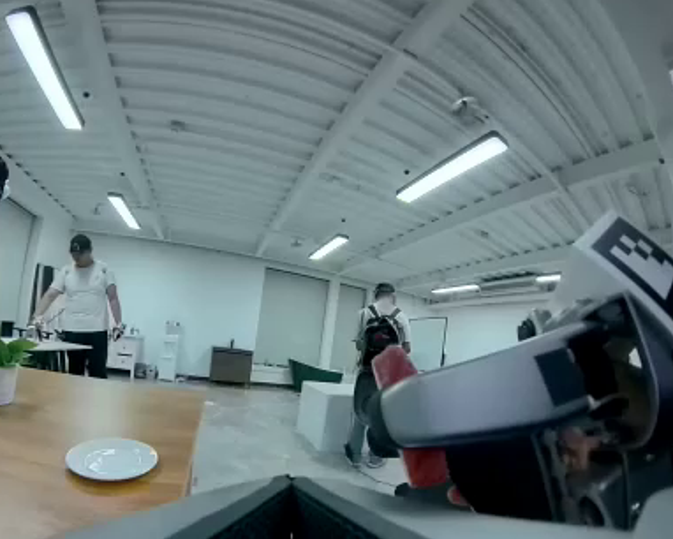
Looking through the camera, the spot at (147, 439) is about 0.37m away.
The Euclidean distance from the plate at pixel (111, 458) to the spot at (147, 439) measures 0.12m.
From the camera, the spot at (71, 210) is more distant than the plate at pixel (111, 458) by 3.18m.
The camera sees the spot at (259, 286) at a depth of 4.92m.
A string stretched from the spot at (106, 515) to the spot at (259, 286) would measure 4.92m.
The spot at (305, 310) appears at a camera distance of 5.13m.
